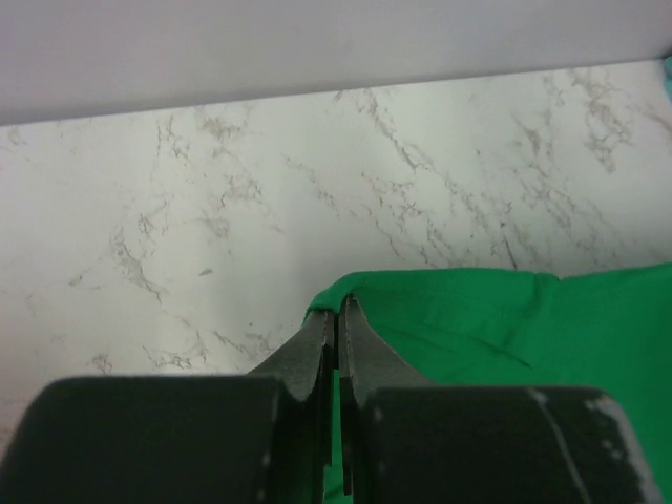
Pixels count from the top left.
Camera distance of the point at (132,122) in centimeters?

about 39.8 centimetres

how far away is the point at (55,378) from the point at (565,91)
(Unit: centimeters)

about 59.2 centimetres

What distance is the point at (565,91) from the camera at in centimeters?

about 47.4 centimetres

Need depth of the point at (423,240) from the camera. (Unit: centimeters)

about 40.6 centimetres

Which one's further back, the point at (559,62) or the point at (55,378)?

the point at (559,62)

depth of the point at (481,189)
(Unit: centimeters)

about 42.9 centimetres

